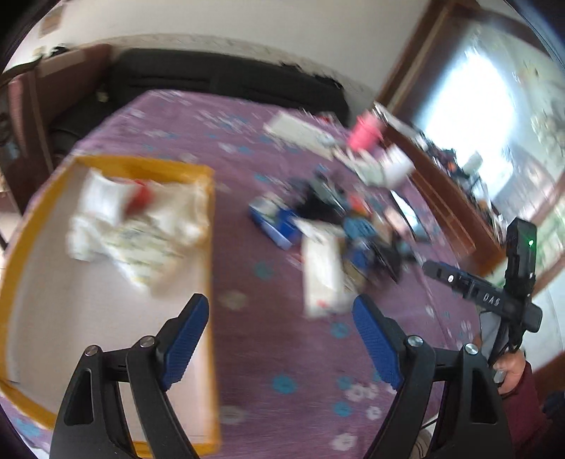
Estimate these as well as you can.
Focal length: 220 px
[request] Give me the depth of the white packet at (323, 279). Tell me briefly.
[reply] I'd say 229 millimetres.
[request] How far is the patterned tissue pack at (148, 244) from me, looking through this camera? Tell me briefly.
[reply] About 185 millimetres.
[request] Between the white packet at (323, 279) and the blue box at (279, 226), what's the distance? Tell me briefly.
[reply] That's roughly 89 millimetres.
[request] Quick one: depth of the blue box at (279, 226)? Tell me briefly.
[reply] Depth: 276 millimetres.
